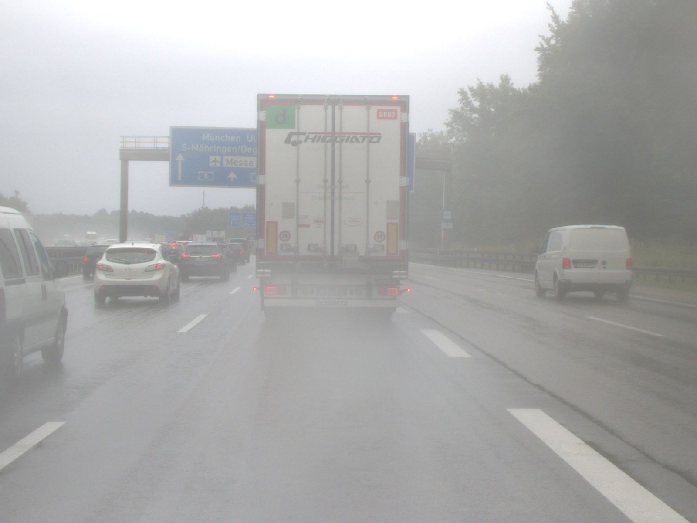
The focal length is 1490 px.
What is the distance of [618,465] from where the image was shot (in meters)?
10.2

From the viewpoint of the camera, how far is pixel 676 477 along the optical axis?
952 centimetres

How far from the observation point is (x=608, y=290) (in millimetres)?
37112

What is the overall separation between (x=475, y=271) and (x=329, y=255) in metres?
2.48

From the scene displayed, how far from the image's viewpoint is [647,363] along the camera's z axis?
36.9 m

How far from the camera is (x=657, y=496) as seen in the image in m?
8.95

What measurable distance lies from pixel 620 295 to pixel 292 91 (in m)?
14.7

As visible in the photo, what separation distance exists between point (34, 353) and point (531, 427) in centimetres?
517

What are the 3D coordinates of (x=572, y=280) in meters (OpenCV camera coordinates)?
(5.56, 0.47, 37.07)

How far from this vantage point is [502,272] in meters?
25.1

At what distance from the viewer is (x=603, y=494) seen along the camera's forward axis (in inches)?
357

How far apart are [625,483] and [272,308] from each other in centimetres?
1605

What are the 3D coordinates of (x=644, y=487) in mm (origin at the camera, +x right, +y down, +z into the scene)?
(1865, 1411, 9422)

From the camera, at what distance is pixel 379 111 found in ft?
82.5

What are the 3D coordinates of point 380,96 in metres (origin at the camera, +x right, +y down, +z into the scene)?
(0.54, -2.76, 25.15)

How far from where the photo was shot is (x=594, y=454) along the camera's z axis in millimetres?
10726

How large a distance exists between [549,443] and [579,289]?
26.3 m
